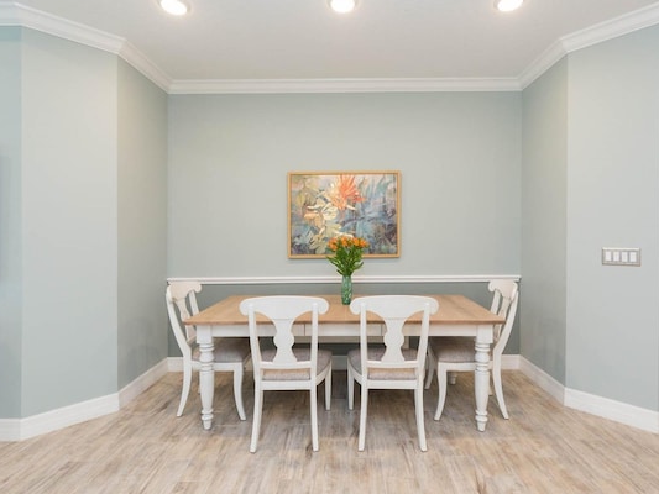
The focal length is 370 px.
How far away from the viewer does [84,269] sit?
2688mm

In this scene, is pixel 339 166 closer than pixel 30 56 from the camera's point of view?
No

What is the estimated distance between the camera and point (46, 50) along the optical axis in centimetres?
255

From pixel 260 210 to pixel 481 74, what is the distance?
7.93ft

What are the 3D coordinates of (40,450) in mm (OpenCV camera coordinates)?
(-1772, 1249, 2359)

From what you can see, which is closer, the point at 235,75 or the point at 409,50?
the point at 409,50

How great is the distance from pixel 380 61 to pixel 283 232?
1.74m

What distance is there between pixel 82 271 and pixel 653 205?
391cm

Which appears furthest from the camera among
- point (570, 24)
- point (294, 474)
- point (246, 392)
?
point (246, 392)

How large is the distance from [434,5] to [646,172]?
1773 millimetres

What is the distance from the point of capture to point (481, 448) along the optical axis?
2.21m

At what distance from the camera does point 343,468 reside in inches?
81.0

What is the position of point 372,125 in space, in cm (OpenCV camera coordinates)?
(42, -117, 351)

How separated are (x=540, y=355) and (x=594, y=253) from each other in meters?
1.02

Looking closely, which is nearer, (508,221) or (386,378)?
(386,378)

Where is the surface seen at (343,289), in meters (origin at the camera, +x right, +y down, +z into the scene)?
(0.12, 0.34, 2.99)

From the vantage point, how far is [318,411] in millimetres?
2732

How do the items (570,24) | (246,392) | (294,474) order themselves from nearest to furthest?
(294,474) → (570,24) → (246,392)

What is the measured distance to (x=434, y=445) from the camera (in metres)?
2.26

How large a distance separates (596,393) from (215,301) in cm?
324

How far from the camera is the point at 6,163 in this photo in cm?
246

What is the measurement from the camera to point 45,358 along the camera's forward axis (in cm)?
255

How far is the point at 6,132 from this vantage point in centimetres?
246
